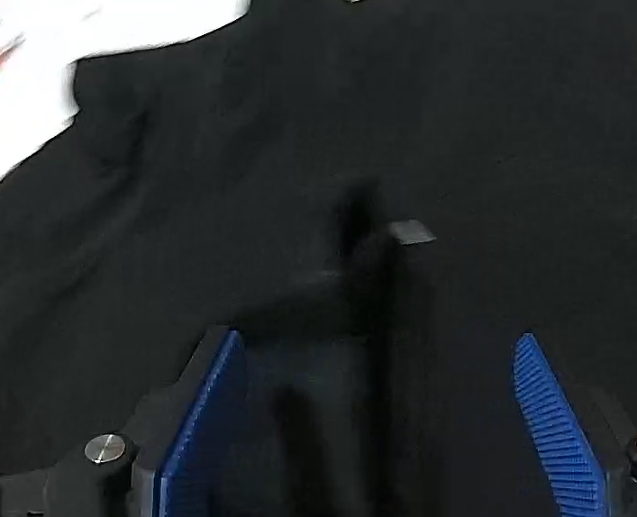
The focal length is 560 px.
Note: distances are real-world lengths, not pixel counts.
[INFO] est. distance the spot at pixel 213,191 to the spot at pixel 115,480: 0.200 metres
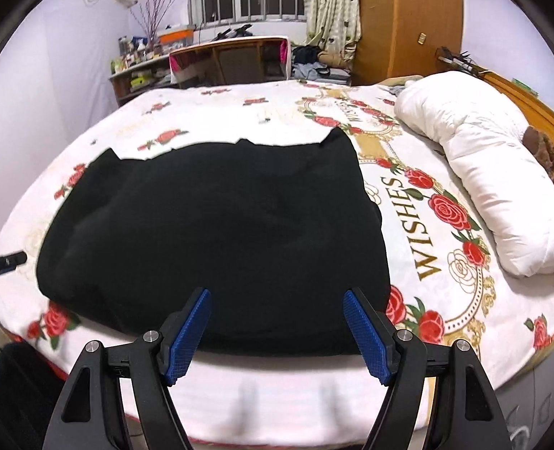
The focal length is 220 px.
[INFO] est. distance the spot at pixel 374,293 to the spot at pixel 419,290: 0.127 metres
